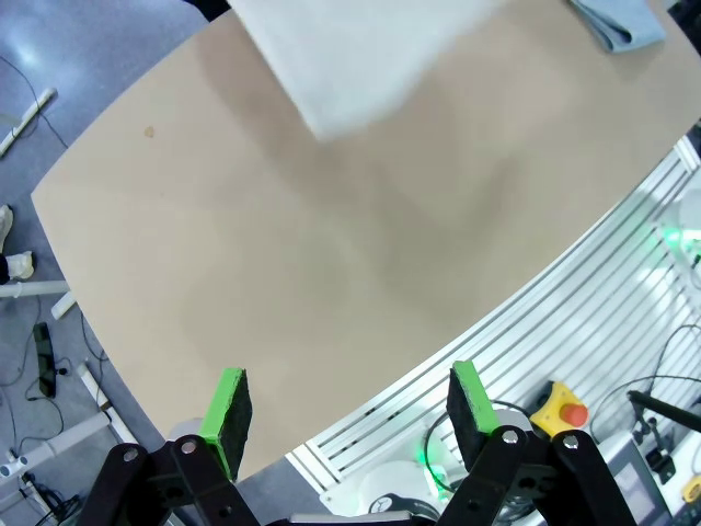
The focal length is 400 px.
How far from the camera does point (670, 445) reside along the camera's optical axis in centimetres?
60.3

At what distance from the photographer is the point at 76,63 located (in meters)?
1.441

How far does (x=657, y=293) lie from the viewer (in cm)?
61.7

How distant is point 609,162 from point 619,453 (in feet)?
1.688

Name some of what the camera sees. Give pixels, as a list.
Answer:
- cream towel (362, 55)

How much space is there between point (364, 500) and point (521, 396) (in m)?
0.329

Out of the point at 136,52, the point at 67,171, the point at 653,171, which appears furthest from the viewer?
the point at 136,52

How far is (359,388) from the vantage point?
1.662 ft

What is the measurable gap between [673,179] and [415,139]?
0.591 metres

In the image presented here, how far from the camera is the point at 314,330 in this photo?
0.509 m

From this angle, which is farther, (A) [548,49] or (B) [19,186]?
(B) [19,186]

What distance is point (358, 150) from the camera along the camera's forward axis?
0.506 metres

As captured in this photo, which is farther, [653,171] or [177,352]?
[653,171]

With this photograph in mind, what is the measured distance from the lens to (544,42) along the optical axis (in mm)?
493

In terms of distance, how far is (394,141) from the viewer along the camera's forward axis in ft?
1.653

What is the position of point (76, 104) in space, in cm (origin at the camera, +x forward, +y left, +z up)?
(144.0, 128.1, 77.7)

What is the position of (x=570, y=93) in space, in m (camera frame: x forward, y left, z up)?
(0.492, -0.330, 0.264)

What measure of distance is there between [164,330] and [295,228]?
0.773 ft
